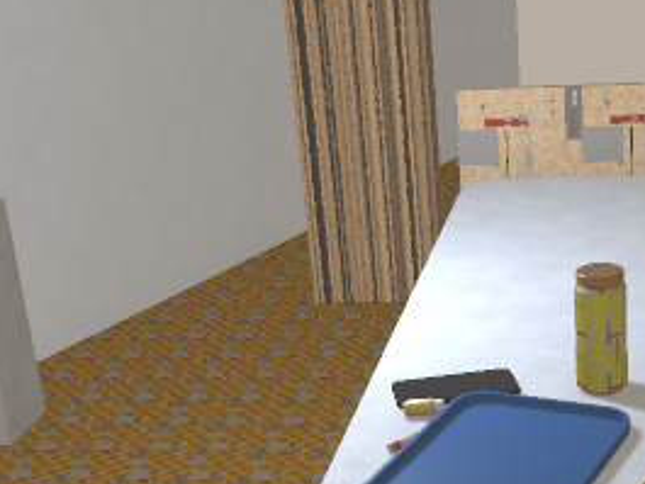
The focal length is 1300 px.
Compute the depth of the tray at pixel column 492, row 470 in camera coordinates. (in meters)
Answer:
1.36
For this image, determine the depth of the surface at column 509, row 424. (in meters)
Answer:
1.47
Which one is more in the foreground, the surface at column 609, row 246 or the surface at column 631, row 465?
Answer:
surface at column 631, row 465
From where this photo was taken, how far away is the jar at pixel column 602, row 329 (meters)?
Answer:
1.49
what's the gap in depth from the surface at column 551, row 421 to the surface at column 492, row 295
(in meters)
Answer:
0.43
